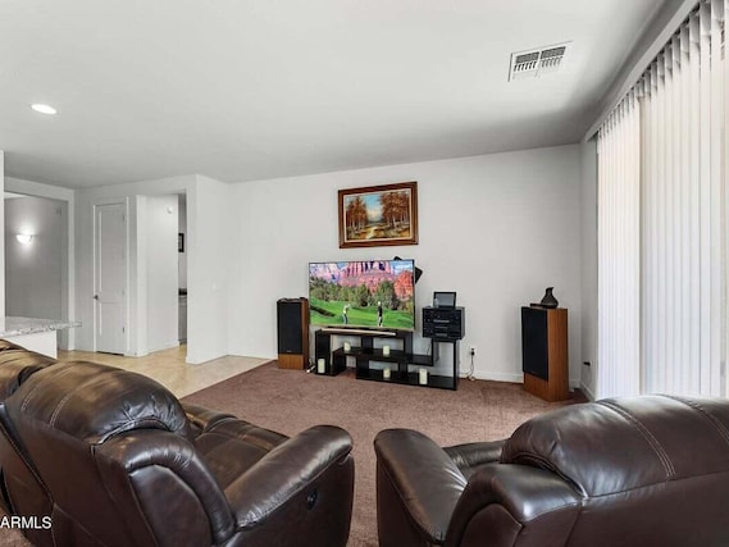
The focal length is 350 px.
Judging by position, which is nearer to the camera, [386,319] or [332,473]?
[332,473]

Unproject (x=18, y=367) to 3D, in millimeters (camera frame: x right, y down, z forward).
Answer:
(-1159, 313, 1197)

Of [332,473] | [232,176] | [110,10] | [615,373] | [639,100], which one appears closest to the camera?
[332,473]

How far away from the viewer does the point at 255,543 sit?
1.02 meters

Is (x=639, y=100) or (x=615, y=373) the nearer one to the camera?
(x=639, y=100)

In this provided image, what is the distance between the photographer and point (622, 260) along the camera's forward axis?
2.51 m

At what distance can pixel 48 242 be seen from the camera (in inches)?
222

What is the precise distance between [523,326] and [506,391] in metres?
0.69

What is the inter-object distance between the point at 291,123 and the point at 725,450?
10.5ft

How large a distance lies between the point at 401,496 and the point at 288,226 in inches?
165

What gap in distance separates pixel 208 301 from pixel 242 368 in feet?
3.49

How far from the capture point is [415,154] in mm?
3942

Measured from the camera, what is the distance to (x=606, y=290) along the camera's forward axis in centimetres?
281

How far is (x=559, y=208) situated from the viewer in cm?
372

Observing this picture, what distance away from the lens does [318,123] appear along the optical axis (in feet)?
10.1

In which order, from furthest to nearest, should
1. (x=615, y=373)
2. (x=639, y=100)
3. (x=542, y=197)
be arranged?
1. (x=542, y=197)
2. (x=615, y=373)
3. (x=639, y=100)

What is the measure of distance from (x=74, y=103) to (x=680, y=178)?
391cm

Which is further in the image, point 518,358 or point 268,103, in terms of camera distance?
point 518,358

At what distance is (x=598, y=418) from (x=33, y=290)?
7.70 m

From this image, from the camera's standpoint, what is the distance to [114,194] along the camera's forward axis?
5.20m

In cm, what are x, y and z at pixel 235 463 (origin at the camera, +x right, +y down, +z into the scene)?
(-51, 75, 141)

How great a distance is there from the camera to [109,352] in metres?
5.30

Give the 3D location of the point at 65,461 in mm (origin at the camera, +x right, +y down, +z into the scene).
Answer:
(-751, 474, 898)
